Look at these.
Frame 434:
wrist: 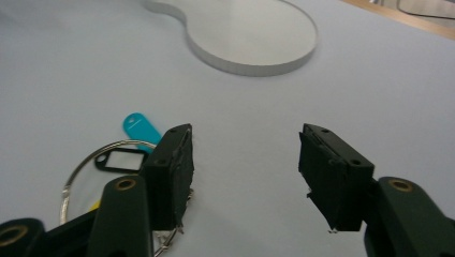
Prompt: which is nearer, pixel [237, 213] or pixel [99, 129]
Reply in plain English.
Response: Of pixel [237, 213] and pixel [99, 129], the one in front from the camera's view is pixel [237, 213].

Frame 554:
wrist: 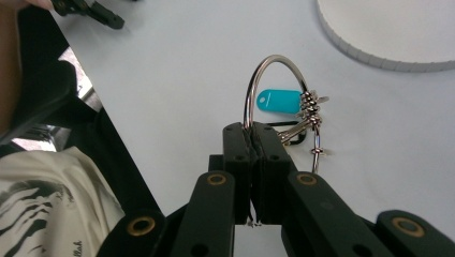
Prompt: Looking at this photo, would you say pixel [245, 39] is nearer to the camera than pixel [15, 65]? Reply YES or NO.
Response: YES.

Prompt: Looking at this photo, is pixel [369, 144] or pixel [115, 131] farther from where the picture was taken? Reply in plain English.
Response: Of pixel [369, 144] and pixel [115, 131], the one with the larger depth is pixel [115, 131].

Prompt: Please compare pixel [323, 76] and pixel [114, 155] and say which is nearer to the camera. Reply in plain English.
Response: Looking at pixel [323, 76] and pixel [114, 155], the camera sits closer to pixel [323, 76].

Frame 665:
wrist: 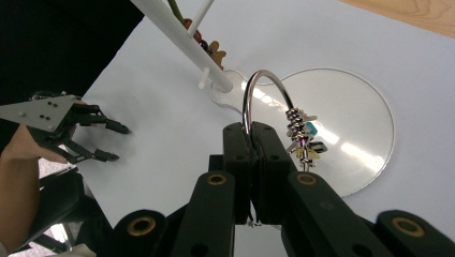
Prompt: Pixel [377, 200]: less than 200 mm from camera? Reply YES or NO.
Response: NO.

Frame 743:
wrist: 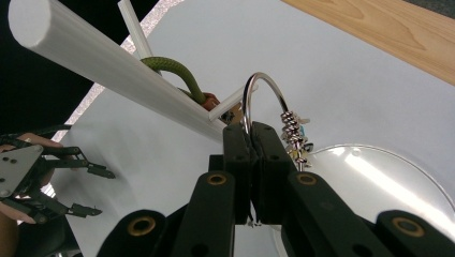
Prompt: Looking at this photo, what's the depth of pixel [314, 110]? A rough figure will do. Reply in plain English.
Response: The z-distance from the camera to pixel [314, 110] is 290 mm.

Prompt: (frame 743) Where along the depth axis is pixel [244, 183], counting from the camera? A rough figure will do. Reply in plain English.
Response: The estimated depth of pixel [244, 183] from the camera is 79 mm.

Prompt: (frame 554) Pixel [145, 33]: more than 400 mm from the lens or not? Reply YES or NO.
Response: NO.

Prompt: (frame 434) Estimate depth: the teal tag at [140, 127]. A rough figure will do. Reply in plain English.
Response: The z-distance from the camera to the teal tag at [140, 127] is 208 mm.

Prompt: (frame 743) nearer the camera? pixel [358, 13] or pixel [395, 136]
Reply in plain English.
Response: Checking pixel [358, 13] against pixel [395, 136], the one with less depth is pixel [395, 136].

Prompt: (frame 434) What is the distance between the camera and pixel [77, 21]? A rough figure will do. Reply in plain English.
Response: Judging by eye, pixel [77, 21] is 313 mm from the camera.

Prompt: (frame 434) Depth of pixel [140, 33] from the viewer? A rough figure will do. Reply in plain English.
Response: Pixel [140, 33] sits 302 mm from the camera.

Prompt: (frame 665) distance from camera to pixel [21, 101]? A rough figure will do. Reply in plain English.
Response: In camera coordinates, pixel [21, 101] has a depth of 1024 mm.

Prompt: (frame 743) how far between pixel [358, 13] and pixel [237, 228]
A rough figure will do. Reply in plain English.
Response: In the real scene, pixel [358, 13] and pixel [237, 228] are separated by 332 mm, point to point.

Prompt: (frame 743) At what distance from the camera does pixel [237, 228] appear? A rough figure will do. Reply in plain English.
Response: Pixel [237, 228] sits 288 mm from the camera.

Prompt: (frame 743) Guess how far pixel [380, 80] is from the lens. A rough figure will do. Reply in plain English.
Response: The z-distance from the camera to pixel [380, 80] is 270 mm.

